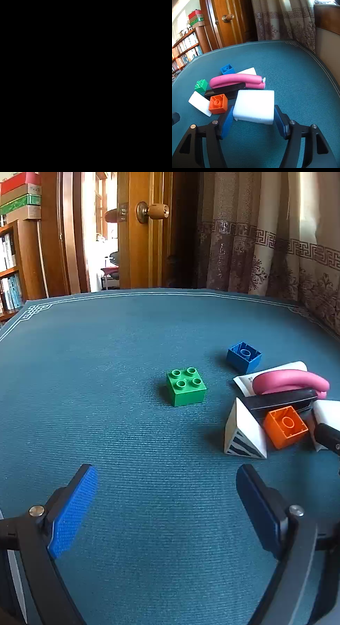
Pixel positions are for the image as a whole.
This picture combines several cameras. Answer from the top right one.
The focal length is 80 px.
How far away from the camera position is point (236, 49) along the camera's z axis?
1.204 feet

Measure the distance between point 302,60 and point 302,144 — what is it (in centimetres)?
23.9

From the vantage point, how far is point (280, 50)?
294 millimetres

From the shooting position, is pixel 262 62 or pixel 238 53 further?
pixel 238 53

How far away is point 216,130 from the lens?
0.204 feet

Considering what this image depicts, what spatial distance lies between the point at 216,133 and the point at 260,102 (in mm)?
74

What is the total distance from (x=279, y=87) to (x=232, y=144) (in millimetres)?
141

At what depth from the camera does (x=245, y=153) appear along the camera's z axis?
8.1cm

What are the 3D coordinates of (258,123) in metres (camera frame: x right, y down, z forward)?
(0.005, 0.063, 0.114)

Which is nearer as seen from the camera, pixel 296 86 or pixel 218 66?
pixel 296 86

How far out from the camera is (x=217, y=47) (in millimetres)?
1122

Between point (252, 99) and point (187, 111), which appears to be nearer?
point (252, 99)

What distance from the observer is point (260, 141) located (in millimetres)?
93

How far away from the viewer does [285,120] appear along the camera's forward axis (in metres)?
0.08

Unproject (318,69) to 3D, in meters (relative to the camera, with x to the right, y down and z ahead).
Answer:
(0.194, -0.047, 0.187)

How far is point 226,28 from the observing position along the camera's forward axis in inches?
18.14

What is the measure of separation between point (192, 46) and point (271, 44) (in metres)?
1.27
